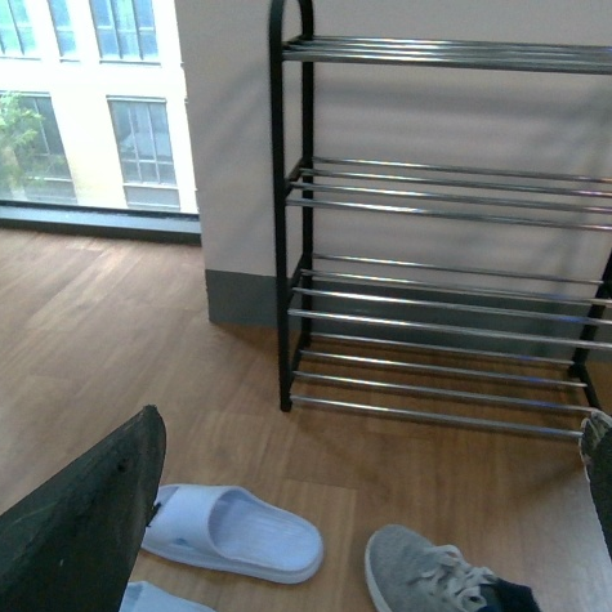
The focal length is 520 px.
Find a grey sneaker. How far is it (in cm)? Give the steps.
Pixel: (419, 579)
Edge pixels: (366, 571), (490, 571)
Size in the image = 490 - 366 = 124 px
Actual size ≈ 13.0 cm
Depth = focal length · actual size / size in the image = 520 · 13.0 / 124 = 54.5 cm
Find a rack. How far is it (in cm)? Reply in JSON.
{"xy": [342, 353], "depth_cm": 91.1}
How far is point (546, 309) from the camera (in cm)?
89.1
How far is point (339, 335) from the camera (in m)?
0.911
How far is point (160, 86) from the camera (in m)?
1.429
